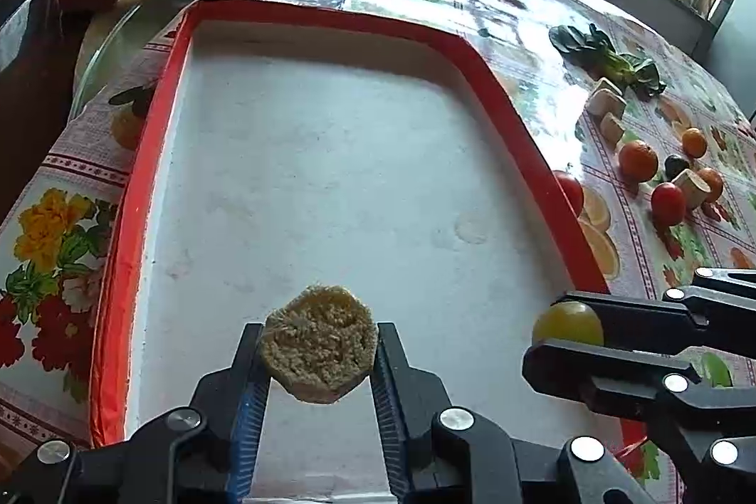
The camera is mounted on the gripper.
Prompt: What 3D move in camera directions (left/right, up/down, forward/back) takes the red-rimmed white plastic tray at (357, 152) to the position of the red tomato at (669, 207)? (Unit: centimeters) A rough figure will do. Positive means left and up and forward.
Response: [-24, -3, 2]

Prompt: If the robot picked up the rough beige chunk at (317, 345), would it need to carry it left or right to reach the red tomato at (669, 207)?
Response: right

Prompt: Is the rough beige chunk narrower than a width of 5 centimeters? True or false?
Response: true

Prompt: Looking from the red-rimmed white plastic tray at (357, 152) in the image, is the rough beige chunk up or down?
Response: down

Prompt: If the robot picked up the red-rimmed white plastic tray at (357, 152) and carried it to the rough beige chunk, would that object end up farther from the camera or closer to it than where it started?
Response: closer

